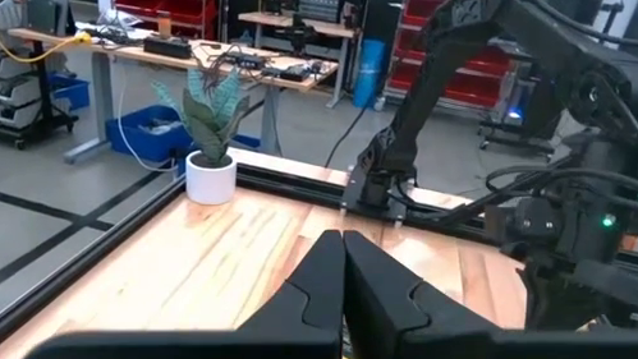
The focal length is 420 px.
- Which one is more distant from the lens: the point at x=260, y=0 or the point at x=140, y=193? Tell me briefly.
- The point at x=260, y=0 is the farther one.
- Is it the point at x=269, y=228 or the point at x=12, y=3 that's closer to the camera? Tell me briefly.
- The point at x=269, y=228 sits closer.
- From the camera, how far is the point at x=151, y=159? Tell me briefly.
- The depth is 2.75 m.
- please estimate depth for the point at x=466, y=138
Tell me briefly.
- Approximately 4.15 m.
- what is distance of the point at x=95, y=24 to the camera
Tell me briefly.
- It's 2.53 m away.
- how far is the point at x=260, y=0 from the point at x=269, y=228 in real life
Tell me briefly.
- Roughly 4.71 m in a straight line.
